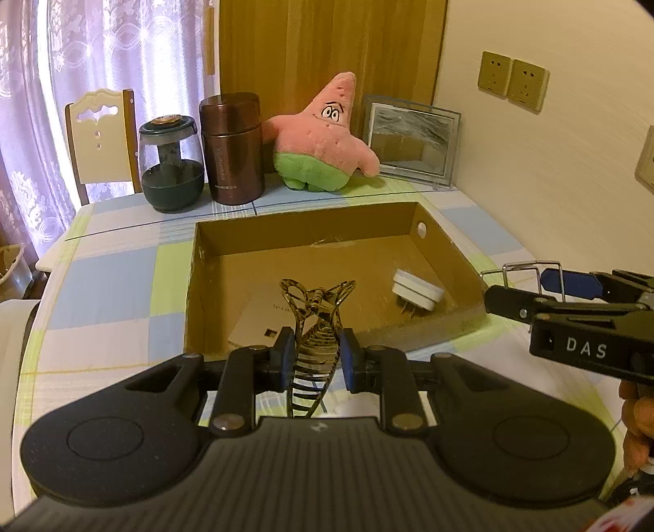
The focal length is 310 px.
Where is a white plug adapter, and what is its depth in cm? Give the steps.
Pixel: (416, 290)
Edge pixels: (410, 303), (421, 279)
Size in pixels = sqrt((421 - 410)^2 + (303 - 279)^2) = 26 px
Physical size ≈ 3.0 cm
Depth = focal length * physical size / size in pixels = 310 * 3.0 / 26 = 35.8 cm
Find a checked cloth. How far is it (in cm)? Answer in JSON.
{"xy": [114, 278], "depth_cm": 37.6}
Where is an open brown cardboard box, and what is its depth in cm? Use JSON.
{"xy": [327, 245], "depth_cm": 45.9}
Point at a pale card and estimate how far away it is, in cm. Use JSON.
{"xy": [261, 323], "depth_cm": 33.5}
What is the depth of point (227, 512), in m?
0.04
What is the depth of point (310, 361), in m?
0.14
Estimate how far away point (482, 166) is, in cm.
56.2
